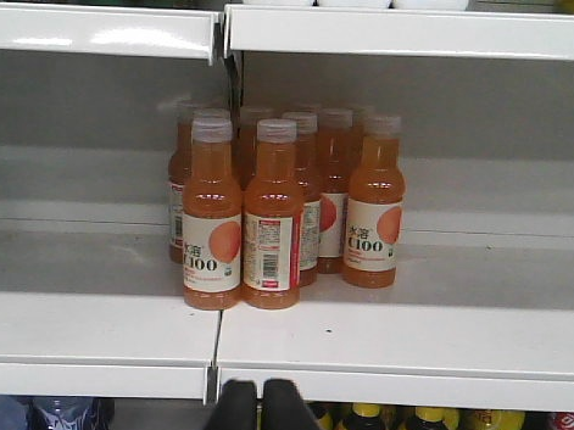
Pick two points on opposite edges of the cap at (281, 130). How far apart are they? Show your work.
Real size ≈ 3.7 cm
Endpoints: (257, 130), (295, 130)
Size in the image = 295 - 257 = 38 px
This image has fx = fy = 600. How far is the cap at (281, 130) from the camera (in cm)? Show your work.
Depth = focal length · real size / size in the image = 600 · 3.7 / 38 = 58.4 cm
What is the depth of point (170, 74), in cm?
77.7
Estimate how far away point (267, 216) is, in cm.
60.9
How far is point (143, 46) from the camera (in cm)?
42.8
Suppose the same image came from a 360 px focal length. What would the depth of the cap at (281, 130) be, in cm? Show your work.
Depth = focal length · real size / size in the image = 360 · 3.7 / 38 = 35.1 cm
